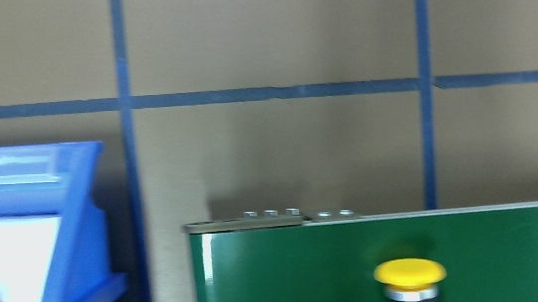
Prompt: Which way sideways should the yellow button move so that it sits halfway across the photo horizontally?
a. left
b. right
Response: a

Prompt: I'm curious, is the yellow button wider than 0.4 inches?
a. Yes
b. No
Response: a

